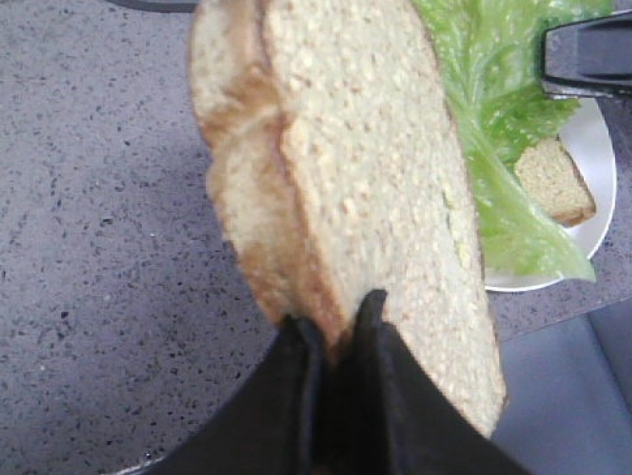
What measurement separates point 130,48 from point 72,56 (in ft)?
0.09

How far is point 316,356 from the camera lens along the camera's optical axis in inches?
3.93

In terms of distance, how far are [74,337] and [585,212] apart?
0.847ft

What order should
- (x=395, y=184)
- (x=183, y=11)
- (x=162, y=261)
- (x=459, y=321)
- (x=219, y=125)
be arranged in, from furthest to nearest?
1. (x=183, y=11)
2. (x=162, y=261)
3. (x=459, y=321)
4. (x=395, y=184)
5. (x=219, y=125)

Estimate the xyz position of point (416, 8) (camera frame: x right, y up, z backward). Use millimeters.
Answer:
(25, 58, -160)

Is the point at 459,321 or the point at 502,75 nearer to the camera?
the point at 459,321

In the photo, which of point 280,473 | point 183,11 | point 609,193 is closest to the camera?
point 280,473

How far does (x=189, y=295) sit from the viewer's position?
0.889 feet

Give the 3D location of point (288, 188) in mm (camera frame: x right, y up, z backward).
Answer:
(-4, 8, -104)

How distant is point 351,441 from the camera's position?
10.3 cm

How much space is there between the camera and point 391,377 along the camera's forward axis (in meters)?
0.09

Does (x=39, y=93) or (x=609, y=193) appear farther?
(x=609, y=193)

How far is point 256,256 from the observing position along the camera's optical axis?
110 mm

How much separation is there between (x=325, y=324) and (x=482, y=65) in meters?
0.23

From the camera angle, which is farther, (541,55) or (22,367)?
(541,55)

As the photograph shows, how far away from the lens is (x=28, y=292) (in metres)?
0.25

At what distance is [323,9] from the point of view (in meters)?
0.12

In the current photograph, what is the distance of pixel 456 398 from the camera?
148 mm

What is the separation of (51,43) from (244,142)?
221 mm

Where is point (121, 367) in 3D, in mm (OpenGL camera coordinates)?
(-75, -50, -253)

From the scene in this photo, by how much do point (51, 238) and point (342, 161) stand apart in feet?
0.59

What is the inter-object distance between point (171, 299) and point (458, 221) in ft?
0.48

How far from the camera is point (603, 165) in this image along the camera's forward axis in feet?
1.19
